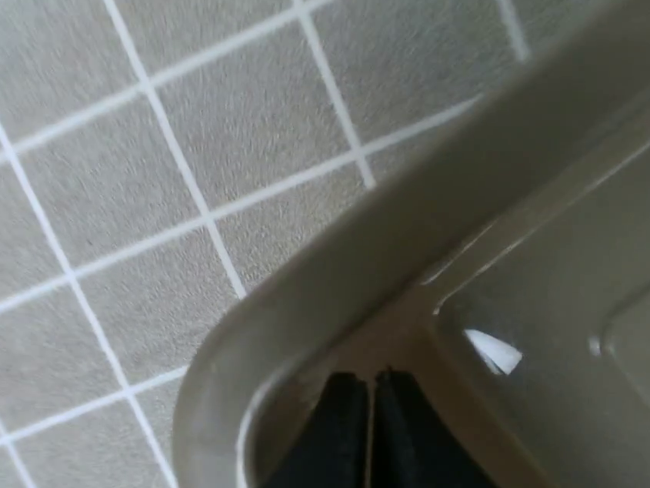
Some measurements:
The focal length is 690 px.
From the lens, the spot at (294, 68) is about 7 inches away.
The spot at (145, 35) has a depth from the camera of 8 inches.
The vector from the spot at (193, 42) to the spot at (21, 422) has a length of 5 inches.
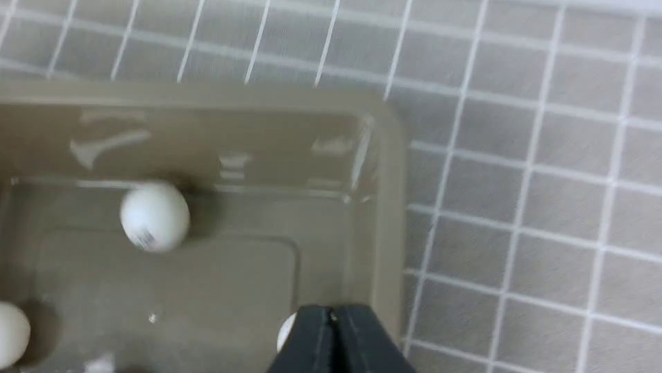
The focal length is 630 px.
From the lens, the spot at (435, 15) is about 17 inches away.
The spot at (295, 201) has a depth from the camera of 16 inches.
The vector from the spot at (295, 201) to the spot at (576, 152) has a length of 7 inches.
